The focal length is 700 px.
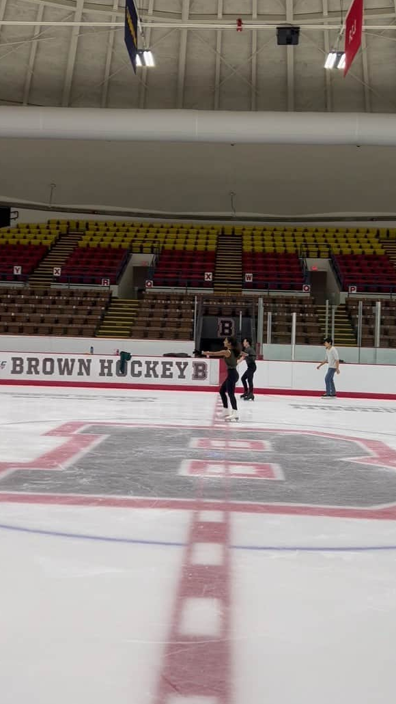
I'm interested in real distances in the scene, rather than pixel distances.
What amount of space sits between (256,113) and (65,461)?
61.0ft

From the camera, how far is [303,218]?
3114 centimetres

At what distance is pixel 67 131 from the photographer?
22656 millimetres

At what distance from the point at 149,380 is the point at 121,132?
9.27 metres

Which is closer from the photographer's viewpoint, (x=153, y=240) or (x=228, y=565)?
(x=228, y=565)

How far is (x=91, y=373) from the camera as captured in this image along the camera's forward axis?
1781 cm

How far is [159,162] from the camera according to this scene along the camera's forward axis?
1018 inches

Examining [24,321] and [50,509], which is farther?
[24,321]

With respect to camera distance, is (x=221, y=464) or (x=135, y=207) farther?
(x=135, y=207)

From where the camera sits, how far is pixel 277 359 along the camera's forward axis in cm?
1778

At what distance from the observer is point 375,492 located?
5.37 metres

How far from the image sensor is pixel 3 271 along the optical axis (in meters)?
26.2

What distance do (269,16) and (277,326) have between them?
35.9 ft

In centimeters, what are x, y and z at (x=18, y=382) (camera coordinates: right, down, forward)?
(-451, 77, 1763)

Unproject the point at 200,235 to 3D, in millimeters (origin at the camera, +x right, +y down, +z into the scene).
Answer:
(103, -5033, 29976)

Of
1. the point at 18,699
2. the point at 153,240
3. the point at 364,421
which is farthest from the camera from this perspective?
the point at 153,240

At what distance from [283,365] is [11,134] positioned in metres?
12.3

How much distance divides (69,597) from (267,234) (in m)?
28.1

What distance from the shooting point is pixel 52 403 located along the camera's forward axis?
1248cm

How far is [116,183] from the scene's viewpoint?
28.6 meters

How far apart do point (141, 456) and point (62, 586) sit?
374cm

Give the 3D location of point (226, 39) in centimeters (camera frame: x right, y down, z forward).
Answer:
(94, -1036, 2287)

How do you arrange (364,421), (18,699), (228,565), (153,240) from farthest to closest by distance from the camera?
(153,240) > (364,421) > (228,565) > (18,699)
